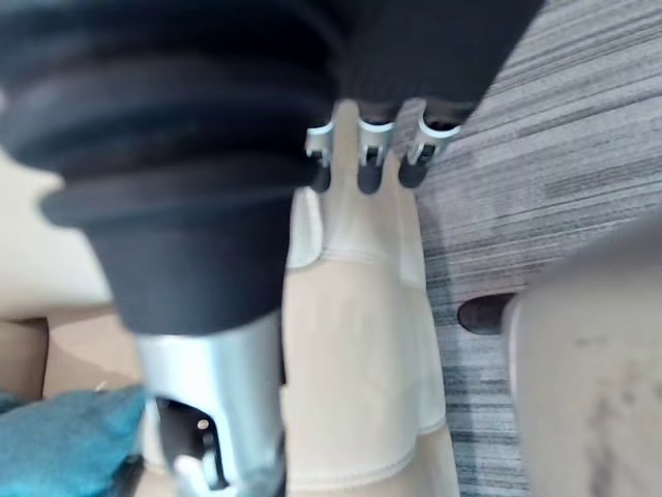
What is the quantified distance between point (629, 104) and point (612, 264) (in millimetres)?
604

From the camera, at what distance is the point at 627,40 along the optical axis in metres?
0.487

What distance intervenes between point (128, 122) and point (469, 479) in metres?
0.641

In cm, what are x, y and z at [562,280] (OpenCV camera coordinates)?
(7.5, 0.6, 9.7)

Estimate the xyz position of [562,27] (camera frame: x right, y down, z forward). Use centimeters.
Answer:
(42.9, -41.8, 54.5)

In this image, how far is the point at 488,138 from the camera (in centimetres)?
57.1

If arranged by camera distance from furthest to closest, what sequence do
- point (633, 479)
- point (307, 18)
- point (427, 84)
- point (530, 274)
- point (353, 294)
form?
1. point (530, 274)
2. point (353, 294)
3. point (633, 479)
4. point (427, 84)
5. point (307, 18)

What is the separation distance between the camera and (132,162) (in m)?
0.043

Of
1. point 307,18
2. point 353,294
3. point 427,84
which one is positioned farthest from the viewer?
point 353,294

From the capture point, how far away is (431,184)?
610mm

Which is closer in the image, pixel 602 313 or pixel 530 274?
pixel 602 313

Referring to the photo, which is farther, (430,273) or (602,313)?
(430,273)

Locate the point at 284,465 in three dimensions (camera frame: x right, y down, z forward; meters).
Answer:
(-0.008, 0.041, 0.063)

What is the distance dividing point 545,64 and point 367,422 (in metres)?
0.669

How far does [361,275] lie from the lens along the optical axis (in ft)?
0.962

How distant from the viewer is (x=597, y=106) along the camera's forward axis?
0.493 metres

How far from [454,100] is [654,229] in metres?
0.066

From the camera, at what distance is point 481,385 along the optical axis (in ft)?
1.659

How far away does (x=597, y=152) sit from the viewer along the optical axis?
0.480 meters

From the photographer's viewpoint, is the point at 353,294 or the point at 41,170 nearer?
the point at 41,170

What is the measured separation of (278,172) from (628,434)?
0.138 metres

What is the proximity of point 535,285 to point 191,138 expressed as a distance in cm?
11.5

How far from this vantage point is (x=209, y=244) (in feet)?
0.156
